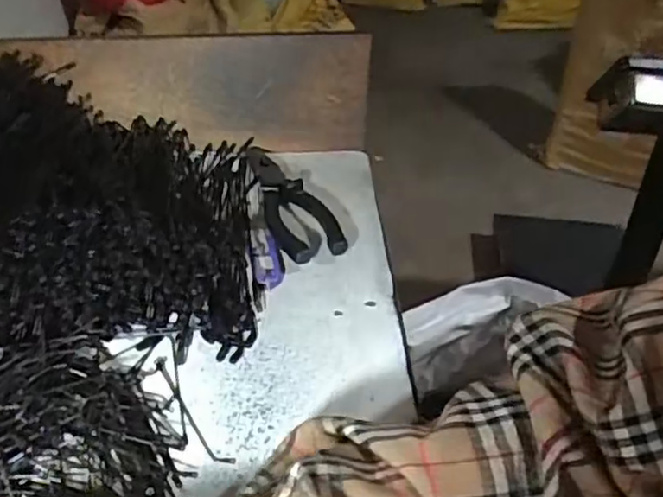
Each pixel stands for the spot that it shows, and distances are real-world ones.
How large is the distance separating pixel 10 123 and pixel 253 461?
28.7cm

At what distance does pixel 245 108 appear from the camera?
59.9cm

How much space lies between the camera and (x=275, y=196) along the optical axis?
53.7 centimetres

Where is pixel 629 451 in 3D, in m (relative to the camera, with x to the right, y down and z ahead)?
(0.109, 0.074, 0.253)

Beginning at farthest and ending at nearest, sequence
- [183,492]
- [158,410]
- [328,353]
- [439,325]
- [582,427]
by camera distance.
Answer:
1. [439,325]
2. [328,353]
3. [158,410]
4. [183,492]
5. [582,427]

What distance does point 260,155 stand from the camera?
612 mm

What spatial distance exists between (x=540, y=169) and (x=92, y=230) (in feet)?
6.671

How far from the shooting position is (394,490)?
0.860ft

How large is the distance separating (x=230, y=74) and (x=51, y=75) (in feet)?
0.508

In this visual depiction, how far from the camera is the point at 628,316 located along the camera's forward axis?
0.273 meters

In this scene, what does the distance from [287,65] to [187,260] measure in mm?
227

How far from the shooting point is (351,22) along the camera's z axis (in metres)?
2.304

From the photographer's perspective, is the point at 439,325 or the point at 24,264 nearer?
the point at 24,264

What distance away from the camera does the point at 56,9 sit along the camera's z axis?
1.547 metres

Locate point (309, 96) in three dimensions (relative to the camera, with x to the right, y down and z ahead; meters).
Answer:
(-0.021, -0.138, 0.590)

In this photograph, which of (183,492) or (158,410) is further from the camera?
(158,410)

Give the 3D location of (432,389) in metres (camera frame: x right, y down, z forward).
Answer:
(0.148, 0.207, 0.997)

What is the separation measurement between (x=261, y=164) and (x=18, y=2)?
1.097 meters

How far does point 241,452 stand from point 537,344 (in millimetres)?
165

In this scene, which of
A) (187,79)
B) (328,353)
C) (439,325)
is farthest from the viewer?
(439,325)

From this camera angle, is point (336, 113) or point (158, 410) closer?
point (158, 410)

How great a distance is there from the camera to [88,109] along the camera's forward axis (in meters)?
0.586

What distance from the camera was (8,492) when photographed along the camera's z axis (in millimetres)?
316
